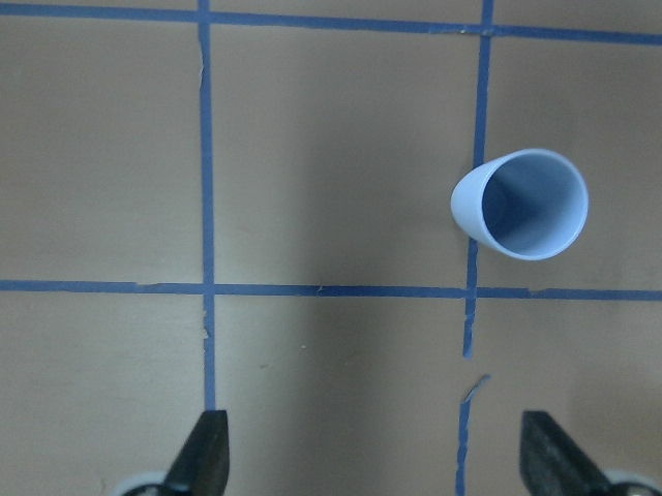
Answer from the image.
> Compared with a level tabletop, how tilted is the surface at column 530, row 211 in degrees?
Roughly 73°.
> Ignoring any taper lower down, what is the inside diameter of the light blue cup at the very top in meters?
Roughly 0.081 m.
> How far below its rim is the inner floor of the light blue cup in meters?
Roughly 0.085 m.
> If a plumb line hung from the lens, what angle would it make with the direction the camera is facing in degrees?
Roughly 8°.
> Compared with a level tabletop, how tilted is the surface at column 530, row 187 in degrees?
Roughly 74°.
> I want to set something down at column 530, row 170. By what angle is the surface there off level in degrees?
Roughly 77°.
